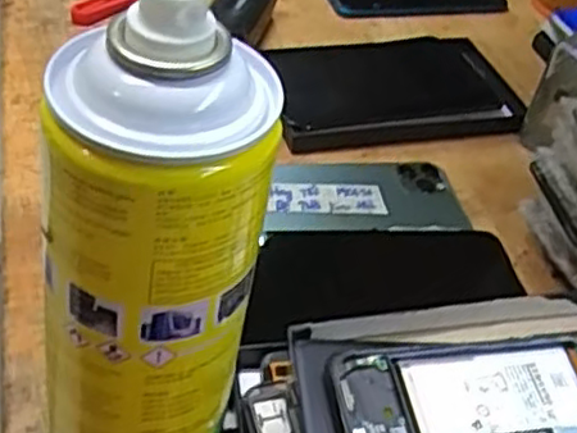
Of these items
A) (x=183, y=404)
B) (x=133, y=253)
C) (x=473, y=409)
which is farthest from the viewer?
(x=473, y=409)

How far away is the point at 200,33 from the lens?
0.193 metres

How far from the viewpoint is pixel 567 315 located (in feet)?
1.214

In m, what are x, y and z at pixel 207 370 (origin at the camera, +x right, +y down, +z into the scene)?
(-0.025, 0.047, 0.255)

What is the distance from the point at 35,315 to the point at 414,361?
0.183 m

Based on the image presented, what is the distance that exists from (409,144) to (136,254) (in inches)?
13.22

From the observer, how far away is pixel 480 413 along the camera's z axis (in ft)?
1.037

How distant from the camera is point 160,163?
0.191 metres

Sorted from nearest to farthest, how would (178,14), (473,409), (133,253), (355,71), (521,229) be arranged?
(178,14) → (133,253) → (473,409) → (521,229) → (355,71)

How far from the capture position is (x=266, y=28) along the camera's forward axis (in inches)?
22.54

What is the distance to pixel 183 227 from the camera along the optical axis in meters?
0.204

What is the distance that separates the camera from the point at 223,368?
0.263 metres

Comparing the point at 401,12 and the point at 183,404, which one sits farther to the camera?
the point at 401,12

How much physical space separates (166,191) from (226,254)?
33 mm

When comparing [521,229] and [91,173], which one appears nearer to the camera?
[91,173]

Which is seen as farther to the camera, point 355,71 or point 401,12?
point 401,12

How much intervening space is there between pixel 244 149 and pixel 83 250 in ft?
0.171

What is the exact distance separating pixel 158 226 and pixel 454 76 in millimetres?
392

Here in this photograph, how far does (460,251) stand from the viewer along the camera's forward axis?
0.430 m

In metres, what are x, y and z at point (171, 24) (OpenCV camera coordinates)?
(-0.027, -0.045, 0.186)

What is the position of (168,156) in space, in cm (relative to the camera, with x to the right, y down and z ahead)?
(-2.8, -1.4, 19.1)

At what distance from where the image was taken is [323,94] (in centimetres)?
51.4
